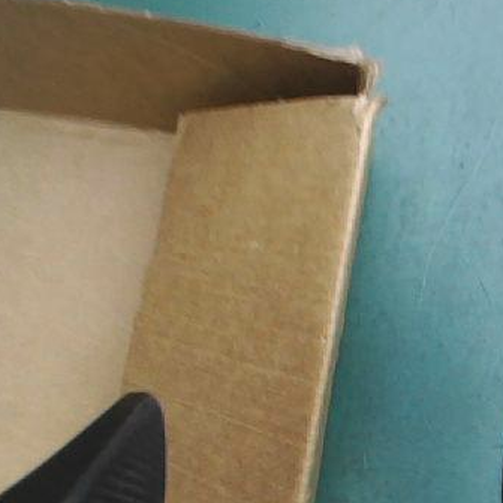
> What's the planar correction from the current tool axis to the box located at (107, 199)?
left by 9.9cm; down by 2.0cm
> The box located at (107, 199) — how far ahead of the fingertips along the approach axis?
21.2cm
